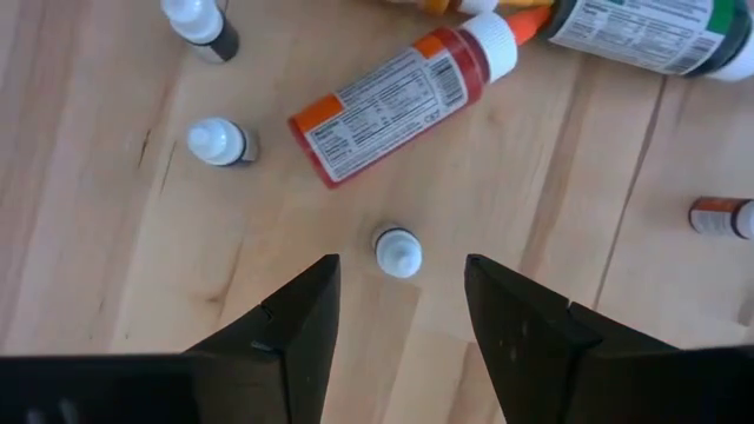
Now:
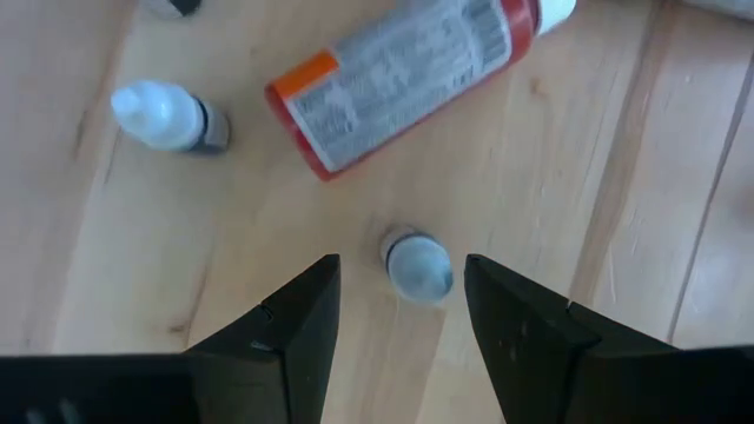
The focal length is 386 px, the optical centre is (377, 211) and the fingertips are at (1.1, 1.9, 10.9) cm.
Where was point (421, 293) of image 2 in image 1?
[401, 272]
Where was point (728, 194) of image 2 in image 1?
[640, 201]
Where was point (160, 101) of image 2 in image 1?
[220, 135]
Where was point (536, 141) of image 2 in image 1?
[492, 159]
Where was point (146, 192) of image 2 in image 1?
[193, 195]
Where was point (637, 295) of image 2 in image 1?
[570, 275]
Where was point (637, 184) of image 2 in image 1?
[570, 192]
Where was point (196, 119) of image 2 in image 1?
[238, 143]
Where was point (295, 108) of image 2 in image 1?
[311, 138]
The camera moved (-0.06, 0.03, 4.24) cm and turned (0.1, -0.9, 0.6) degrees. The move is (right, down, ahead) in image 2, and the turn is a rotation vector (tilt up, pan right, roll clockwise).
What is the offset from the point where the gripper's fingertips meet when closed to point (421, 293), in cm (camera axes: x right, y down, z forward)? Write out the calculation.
In image 1: (401, 272)
Lens distortion: small
Corrected for the turn = (401, 272) rotated by (-0.1, 0.9, -0.6) degrees = (408, 272)
Parallax in y = 272 - 293 = -21 px
Pixels from centre = 272 - 211 = 61 px
Depth = (focal length * move down - pixels from centre * move ahead) / parallax = (386 * 0.03 - 61 * 4.24) / (-21) = (11.58 - 258.64) / (-21) = -247.06 / (-21) = 11.8 cm
Right of the camera = (x - centre x) * depth / focal length = (421 - 377) * 11.8 / 386 = 1.3 cm
Down from the camera = (y - centre y) * depth / focal length = (293 - 211) * 11.8 / 386 = 2.5 cm
Offset = (right, down, depth) - fingertips = (1.3, 2.5, 11.8) - (1.1, 1.9, 10.9) = (0.2, 0.6, 0.9) cm
Between the fingers? maybe
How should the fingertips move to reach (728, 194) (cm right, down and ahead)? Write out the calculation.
In image 1: (640, 201)
Lens distortion: small
Corrected for the turn = (640, 201) rotated by (-0.1, 0.9, -0.6) degrees = (649, 199)
Parallax in x = 649 - 728 = -79 px
Pixels from centre = 649 - 377 = 272 px
Depth = (focal length * move right - pixels from centre * move ahead) / parallax = (386 * (-0.06) - 272 * 4.24) / (-79) = (-23.16 - 1153.28) / (-79) = -1176.44 / (-79) = 14.9 cm
Right of the camera: about 13.8 cm
Down from the camera: about -0.7 cm
Offset = (right, down, depth) - fingertips = (13.8, -0.7, 14.9) - (1.1, 1.9, 10.9) = (12.7, -2.6, 4.0) cm
Between the fingers? no
